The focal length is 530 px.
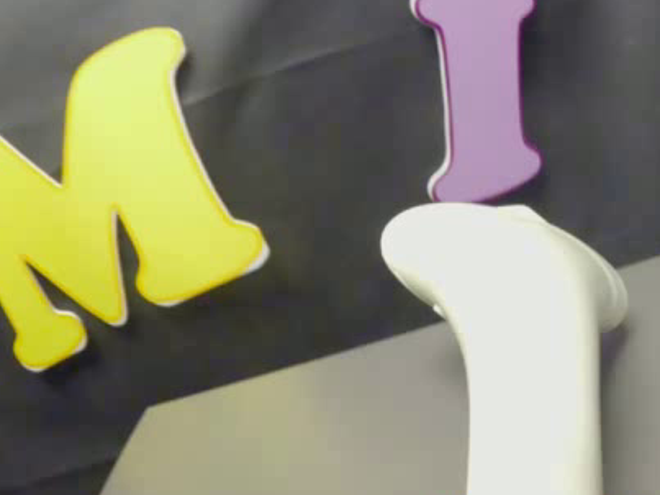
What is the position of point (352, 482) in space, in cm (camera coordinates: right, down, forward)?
(0.3, 11.7, 21.4)

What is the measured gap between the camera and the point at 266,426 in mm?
285

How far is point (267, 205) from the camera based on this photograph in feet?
1.809

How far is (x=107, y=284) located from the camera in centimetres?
53.4

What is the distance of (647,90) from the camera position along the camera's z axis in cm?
50.0

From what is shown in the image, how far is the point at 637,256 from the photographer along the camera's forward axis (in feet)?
1.856

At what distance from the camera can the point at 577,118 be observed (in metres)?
0.539

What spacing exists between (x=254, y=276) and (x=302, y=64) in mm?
251

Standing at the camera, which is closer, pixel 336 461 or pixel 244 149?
pixel 336 461

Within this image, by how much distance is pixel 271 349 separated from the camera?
58.3 centimetres

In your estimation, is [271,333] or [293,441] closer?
[293,441]

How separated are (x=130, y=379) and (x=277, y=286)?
22.1 cm

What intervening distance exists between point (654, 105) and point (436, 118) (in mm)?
254

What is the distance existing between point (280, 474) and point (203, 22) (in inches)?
18.93

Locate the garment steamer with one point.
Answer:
(526, 441)

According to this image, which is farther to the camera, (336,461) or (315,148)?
(315,148)

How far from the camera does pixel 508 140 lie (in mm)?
552

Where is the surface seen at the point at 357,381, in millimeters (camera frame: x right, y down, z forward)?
(14, 88, 302)
